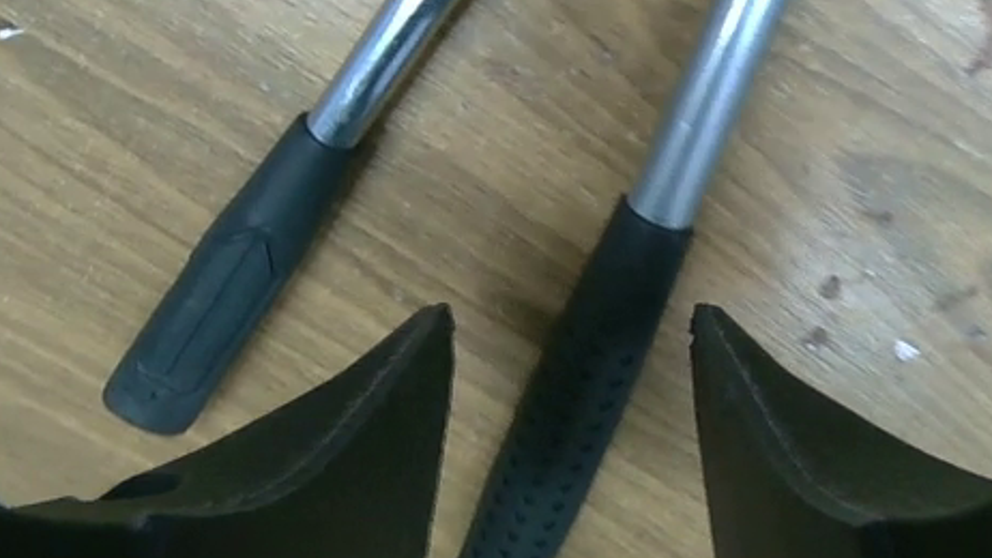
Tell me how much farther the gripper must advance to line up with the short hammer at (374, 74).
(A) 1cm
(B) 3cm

B

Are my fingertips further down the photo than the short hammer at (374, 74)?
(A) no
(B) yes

B

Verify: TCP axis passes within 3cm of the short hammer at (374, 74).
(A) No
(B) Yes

A

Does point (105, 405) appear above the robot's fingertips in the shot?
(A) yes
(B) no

B

